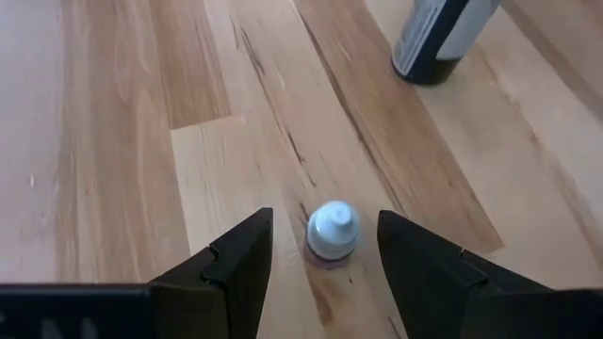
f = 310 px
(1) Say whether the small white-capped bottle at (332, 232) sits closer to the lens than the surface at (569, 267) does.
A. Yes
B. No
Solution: A. Yes
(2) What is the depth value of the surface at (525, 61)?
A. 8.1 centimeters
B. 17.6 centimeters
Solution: B. 17.6 centimeters
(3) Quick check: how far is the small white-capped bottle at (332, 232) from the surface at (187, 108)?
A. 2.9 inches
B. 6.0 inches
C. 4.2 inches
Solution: C. 4.2 inches
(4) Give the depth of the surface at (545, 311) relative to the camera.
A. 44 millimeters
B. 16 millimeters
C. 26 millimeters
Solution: A. 44 millimeters
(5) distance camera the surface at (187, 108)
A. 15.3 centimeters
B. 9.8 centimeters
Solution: A. 15.3 centimeters
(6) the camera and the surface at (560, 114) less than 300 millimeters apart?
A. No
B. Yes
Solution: B. Yes
